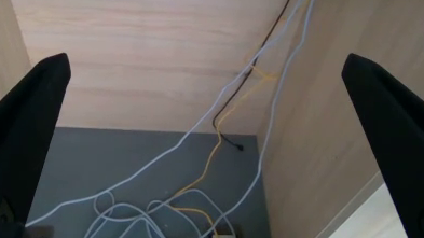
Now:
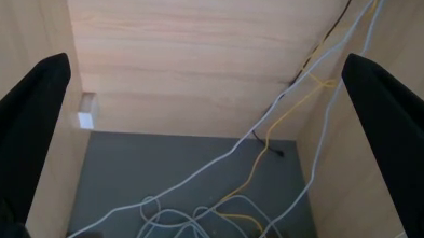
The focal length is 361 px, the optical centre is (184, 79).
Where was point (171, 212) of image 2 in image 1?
[124, 206]
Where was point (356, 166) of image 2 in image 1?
[298, 158]
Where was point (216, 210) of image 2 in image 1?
[169, 204]
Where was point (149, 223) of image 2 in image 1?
[101, 217]
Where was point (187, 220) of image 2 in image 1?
[139, 213]
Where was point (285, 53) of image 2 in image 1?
[232, 46]
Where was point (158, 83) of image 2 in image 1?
[110, 77]
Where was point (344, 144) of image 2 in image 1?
[290, 137]
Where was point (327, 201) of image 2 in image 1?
[277, 195]
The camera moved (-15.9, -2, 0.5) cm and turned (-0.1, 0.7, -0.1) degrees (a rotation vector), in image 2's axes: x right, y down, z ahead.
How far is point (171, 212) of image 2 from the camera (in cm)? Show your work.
Same point in image 1: (124, 206)
Lens distortion: small
Without the rotation = (124, 206) rotated by (0.1, -0.7, 0.1) degrees = (119, 205)
Parallax in x = 119 - 171 = -52 px
Pixels from centre = 119 - 184 = -65 px
Depth = (focal length * move right - pixels from centre * move ahead) / parallax = (361 * (-15.9) - (-65) * 0.5) / (-52) = (-5739.9 - (-32.5)) / (-52) = -5707.4 / (-52) = 109.8 cm
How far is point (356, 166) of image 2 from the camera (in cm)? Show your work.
Same point in image 1: (298, 158)
Lens distortion: small
Without the rotation = (298, 158) rotated by (0.1, -0.7, 0.1) degrees = (293, 157)
Parallax in x = 293 - 356 = -63 px
Pixels from centre = 293 - 184 = 109 px
Depth = (focal length * move right - pixels from centre * move ahead) / parallax = (361 * (-15.9) - 109 * 0.5) / (-63) = (-5739.9 - 54.5) / (-63) = -5794.4 / (-63) = 92.0 cm
